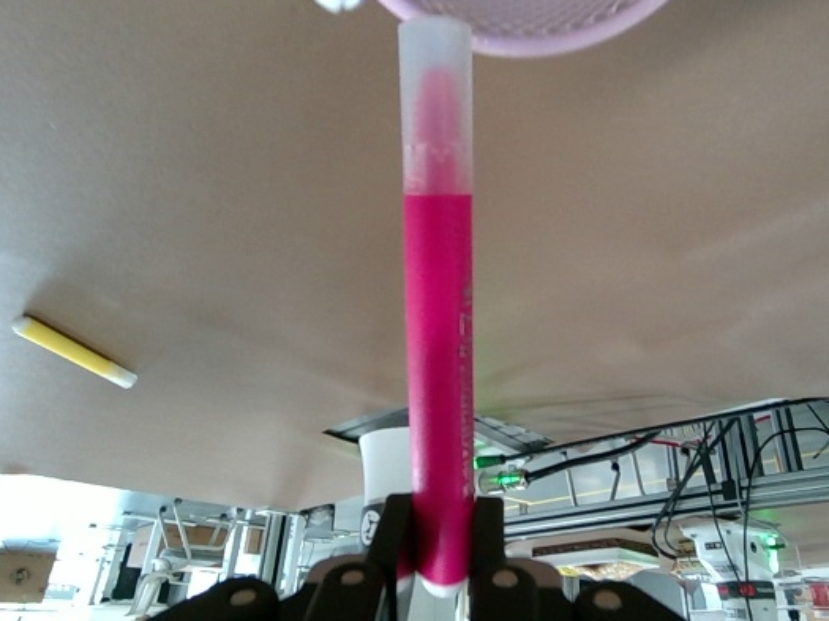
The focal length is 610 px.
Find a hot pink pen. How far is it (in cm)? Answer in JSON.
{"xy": [433, 40], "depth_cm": 11.9}
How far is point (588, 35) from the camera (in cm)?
15.0
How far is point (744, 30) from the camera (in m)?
0.26
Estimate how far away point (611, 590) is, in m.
0.11
